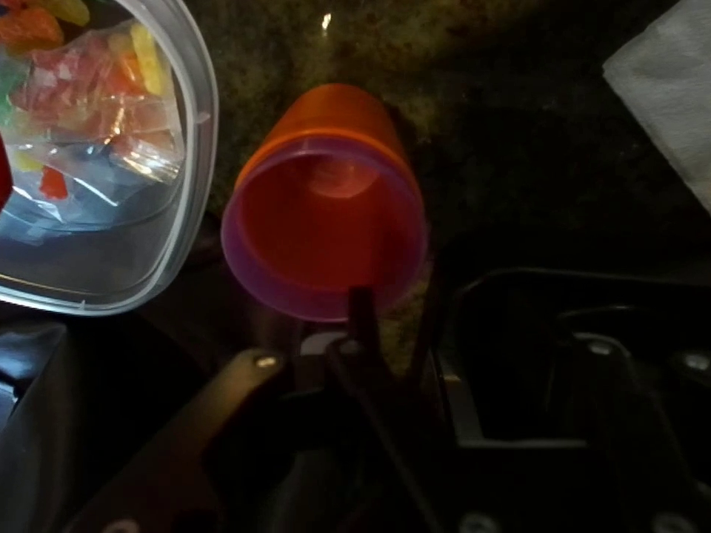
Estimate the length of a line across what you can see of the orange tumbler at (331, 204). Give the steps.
Physical span: about 7.9 cm
Edge pixels: (223, 248), (413, 172)
Span in the image = sqrt((413 - 223)^2 + (248 - 172)^2) = 205 px
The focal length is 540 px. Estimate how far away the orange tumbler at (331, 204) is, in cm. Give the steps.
Distance from the camera = focal length * physical span / span in the image = 540 * 7.9 / 205 = 20.8 cm
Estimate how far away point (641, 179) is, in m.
0.293
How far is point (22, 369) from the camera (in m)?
0.374
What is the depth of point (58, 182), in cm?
26.6
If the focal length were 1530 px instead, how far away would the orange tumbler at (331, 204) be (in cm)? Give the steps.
Distance from the camera = focal length * physical span / span in the image = 1530 * 7.9 / 205 = 59.0 cm
